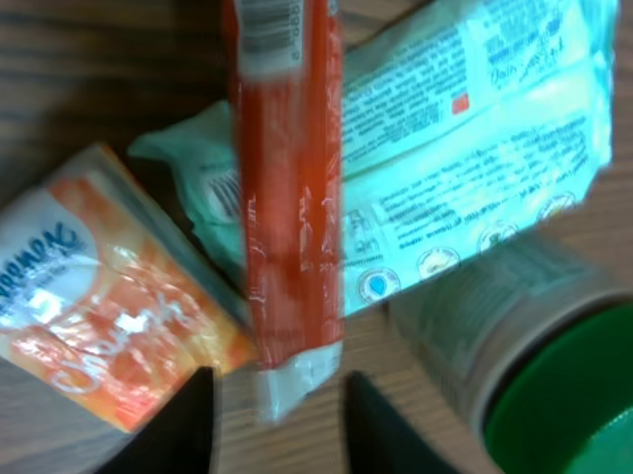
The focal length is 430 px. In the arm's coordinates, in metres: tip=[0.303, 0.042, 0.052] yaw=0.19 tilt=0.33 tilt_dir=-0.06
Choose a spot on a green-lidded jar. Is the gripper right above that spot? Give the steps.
Green-lidded jar: pixel (605, 393)
Going straight down, the gripper lands at: (243, 293)
Error right in the image: about 0.073 m
Error up in the image: about -0.005 m
Image right, in the arm's axes = (cos(yaw), sin(yaw)) = (cos(0.19), sin(0.19)) = (0.982, 0.189)
Image up, in the arm's axes = (-sin(yaw), cos(yaw)) = (-0.189, 0.982)
Move = error right * image right + error up * image up = 0.073 * (0.982, 0.189) + (-0.005) * (-0.189, 0.982) = (0.073, 0.009) m
New position = tip + move = (0.303, 0.042) + (0.073, 0.009) = (0.376, 0.051) m
Length of the move = sqrt(0.073^2 + 0.009^2) = 0.074 m
Lined up (within 0.02 m)? 0.074 >= 0.02, so no
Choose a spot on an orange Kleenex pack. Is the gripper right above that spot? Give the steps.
Orange Kleenex pack: pixel (90, 315)
Going straight down, the gripper lands at: (243, 293)
Error right in the image: about -0.040 m
Error up in the image: about 0.007 m (as if seen from straight overhead; perspective puts the point's pixel below the landing spot)
Image right, in the arm's axes = (cos(yaw), sin(yaw)) = (cos(0.19), sin(0.19)) = (0.982, 0.189)
Image up, in the arm's axes = (-sin(yaw), cos(yaw)) = (-0.189, 0.982)
Move = error right * image right + error up * image up = -0.040 * (0.982, 0.189) + 0.007 * (-0.189, 0.982) = (-0.041, -0.001) m
New position = tip + move = (0.303, 0.042) + (-0.041, -0.001) = (0.262, 0.041) m
Length of the move = sqrt((-0.041)^2 + (-0.001)^2) = 0.041 m
Lined up (within 0.02 m)? 0.041 >= 0.02, so no
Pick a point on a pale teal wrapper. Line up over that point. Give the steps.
Pale teal wrapper: pixel (461, 170)
Going straight down, the gripper lands at: (243, 293)
Error right in the image: about 0.063 m
Error up in the image: about 0.034 m
Image right, in the arm's axes = (cos(yaw), sin(yaw)) = (cos(0.19), sin(0.19)) = (0.982, 0.189)
Image up, in the arm's axes = (-sin(yaw), cos(yaw)) = (-0.189, 0.982)
Move = error right * image right + error up * image up = 0.063 * (0.982, 0.189) + 0.034 * (-0.189, 0.982) = (0.055, 0.045) m
New position = tip + move = (0.303, 0.042) + (0.055, 0.045) = (0.358, 0.087) m
Length of the move = sqrt(0.055^2 + 0.045^2) = 0.071 m
Lined up before the move (within 0.02 m)? 0.071 >= 0.02, so no
